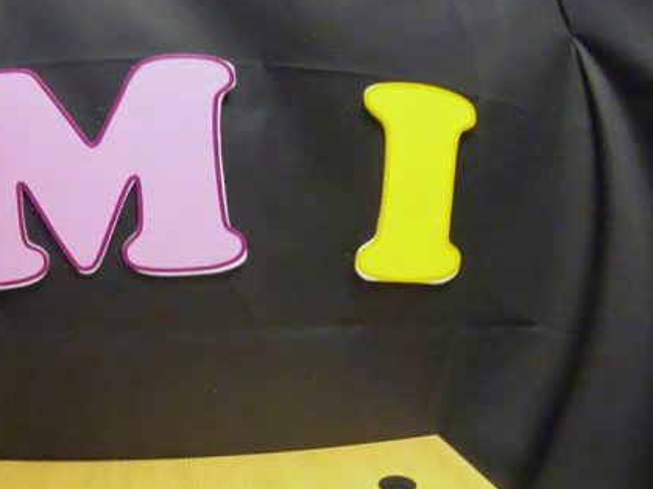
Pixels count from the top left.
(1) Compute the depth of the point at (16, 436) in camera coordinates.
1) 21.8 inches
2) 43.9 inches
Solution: 1)
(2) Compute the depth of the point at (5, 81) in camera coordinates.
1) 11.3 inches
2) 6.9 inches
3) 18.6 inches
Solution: 3)
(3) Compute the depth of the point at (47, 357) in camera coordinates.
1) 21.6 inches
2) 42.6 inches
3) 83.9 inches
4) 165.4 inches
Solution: 1)
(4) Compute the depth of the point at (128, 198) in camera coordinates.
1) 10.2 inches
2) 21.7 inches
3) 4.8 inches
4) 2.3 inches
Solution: 2)
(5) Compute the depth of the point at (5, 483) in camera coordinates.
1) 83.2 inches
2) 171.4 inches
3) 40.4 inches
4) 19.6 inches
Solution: 4)
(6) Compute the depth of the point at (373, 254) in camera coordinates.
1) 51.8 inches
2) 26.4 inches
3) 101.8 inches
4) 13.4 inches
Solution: 2)
